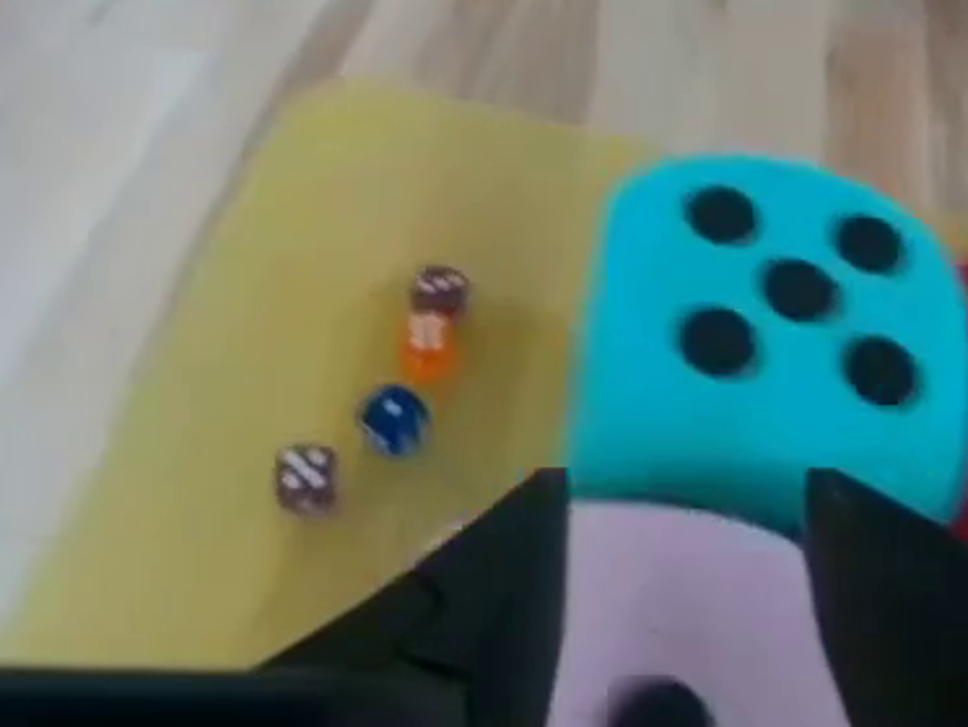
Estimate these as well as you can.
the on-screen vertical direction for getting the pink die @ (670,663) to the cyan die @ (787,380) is up
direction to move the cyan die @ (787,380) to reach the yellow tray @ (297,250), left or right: left
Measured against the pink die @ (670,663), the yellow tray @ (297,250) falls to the left in the image.
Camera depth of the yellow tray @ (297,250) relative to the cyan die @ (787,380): farther.
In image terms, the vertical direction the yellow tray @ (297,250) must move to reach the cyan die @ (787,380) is down.
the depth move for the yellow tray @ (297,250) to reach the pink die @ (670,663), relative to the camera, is closer
